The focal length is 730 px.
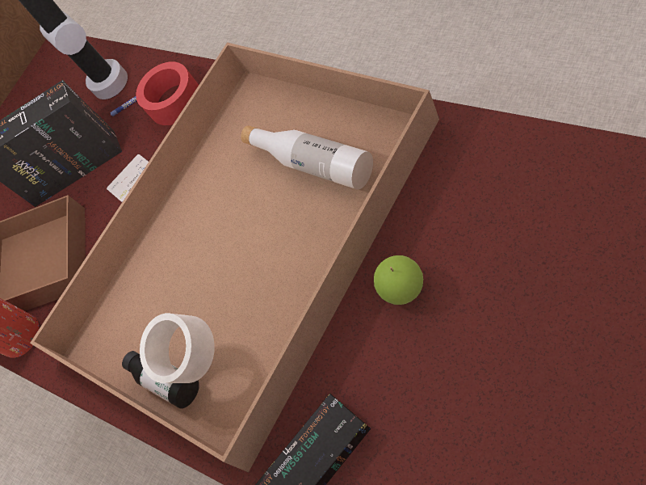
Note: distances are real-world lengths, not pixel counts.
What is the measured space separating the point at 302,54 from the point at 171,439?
1.53m

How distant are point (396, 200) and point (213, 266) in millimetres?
309

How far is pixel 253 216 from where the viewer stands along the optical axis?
117.7cm

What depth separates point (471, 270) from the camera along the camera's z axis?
1.01 metres

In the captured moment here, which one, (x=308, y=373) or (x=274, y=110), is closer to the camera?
(x=308, y=373)

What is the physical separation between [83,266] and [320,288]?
0.41 meters

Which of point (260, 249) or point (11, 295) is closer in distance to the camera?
point (260, 249)

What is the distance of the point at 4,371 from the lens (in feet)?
7.00

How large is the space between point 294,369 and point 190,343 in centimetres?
14.8

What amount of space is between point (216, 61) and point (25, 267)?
0.50 metres

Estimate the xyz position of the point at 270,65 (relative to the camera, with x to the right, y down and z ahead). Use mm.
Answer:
(-91, -307, 1257)

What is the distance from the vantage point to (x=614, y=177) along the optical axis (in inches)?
39.39

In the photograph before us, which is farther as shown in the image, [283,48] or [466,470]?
[283,48]

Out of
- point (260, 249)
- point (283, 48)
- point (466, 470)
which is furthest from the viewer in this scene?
point (283, 48)

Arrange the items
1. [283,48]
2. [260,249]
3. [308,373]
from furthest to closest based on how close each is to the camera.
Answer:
[283,48] → [260,249] → [308,373]

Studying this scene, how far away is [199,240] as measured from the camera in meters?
1.19

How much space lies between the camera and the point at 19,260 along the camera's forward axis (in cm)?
131.0

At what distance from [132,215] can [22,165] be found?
0.785 feet

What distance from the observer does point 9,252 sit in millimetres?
1328

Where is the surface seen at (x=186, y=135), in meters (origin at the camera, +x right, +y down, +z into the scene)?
(-0.235, -0.185, 1.257)

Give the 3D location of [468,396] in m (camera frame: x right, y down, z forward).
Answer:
(0.188, 0.198, 0.935)

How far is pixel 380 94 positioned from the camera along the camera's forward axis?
115.2 cm

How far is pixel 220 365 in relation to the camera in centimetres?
107.4
